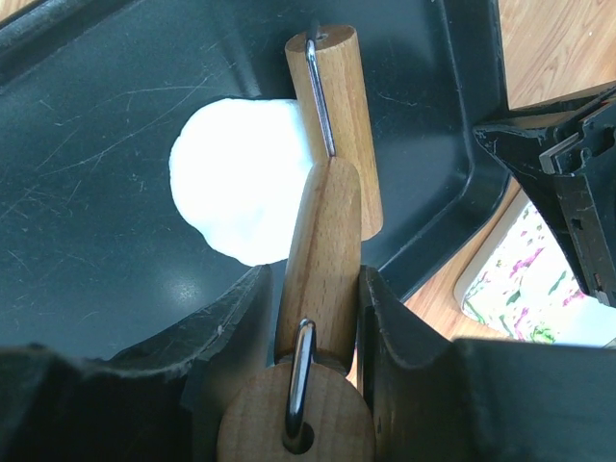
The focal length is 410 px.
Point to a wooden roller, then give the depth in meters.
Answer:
(340, 105), 0.172 meters

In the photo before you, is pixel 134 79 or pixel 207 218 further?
pixel 207 218

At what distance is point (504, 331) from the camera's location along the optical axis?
43.9 cm

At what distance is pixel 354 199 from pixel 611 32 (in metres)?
0.313

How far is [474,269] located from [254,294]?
290 mm

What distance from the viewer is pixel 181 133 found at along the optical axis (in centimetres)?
18.0

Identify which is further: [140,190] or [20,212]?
[140,190]

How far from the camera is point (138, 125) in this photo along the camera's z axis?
0.557 ft

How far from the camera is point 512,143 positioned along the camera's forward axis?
0.776ft

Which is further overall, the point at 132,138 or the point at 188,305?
the point at 188,305

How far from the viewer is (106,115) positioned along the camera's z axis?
0.162 m

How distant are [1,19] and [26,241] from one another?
0.263ft

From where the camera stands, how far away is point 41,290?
7.05 inches

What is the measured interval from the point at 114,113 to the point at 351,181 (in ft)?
0.317

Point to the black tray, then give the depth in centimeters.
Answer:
[32,221], 16.5 centimeters

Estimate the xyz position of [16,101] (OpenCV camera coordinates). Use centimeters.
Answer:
(-10.1, -4.5, 14.5)

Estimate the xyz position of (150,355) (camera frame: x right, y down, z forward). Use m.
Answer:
(-0.027, 0.022, 0.073)

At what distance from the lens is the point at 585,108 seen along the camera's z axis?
7.53 inches

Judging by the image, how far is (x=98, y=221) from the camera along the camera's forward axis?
0.179 meters
